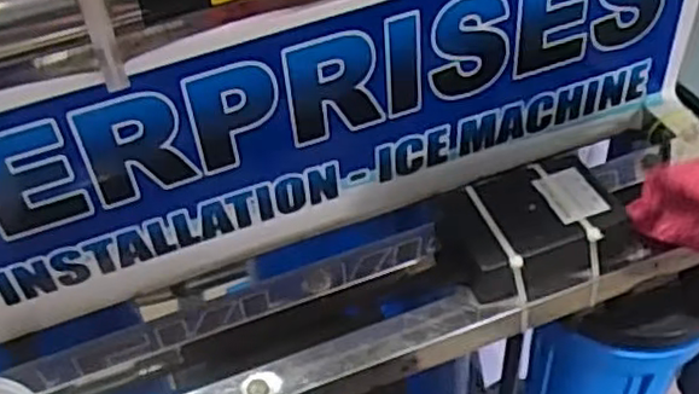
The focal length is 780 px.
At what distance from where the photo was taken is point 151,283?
50.9 cm

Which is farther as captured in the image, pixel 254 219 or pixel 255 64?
pixel 254 219

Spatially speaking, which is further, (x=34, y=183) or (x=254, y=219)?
(x=254, y=219)

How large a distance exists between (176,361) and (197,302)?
6.2 cm

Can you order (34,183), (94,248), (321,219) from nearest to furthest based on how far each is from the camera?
(34,183), (94,248), (321,219)

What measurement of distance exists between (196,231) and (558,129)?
260 mm

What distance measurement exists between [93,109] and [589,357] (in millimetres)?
370

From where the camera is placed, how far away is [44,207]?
0.435 meters

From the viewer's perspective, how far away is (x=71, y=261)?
47.2cm

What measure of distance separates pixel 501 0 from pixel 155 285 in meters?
0.282

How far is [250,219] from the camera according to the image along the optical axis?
50.3 centimetres

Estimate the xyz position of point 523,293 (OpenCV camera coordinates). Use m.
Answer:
(0.098, 0.054, 0.454)

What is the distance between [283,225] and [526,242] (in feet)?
0.514

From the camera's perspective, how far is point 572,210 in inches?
18.29

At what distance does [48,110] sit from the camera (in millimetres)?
400

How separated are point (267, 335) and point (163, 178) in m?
0.124

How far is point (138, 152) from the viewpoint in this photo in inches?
17.13

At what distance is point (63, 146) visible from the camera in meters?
0.413

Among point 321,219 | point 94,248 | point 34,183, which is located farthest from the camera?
point 321,219

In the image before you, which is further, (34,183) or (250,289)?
(250,289)

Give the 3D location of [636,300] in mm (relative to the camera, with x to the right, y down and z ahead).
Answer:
(186, 66, 525)

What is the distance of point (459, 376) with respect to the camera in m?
0.998

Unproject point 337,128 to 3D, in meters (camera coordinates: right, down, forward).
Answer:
(-0.008, -0.042, 0.479)
